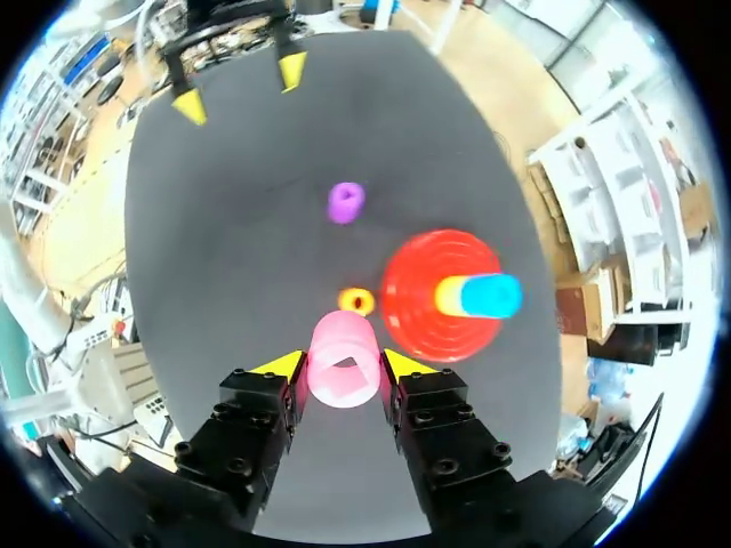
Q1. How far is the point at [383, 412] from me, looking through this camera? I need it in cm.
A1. The depth is 28 cm.

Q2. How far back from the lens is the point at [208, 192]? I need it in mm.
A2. Close to 295 mm.

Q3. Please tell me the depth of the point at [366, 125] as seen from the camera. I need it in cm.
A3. The point at [366, 125] sits about 31 cm away.

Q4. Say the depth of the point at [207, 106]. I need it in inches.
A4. I'd say 12 in.

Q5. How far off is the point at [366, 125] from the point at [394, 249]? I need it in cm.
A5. It comes to 19 cm.

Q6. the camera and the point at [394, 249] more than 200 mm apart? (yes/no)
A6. Yes

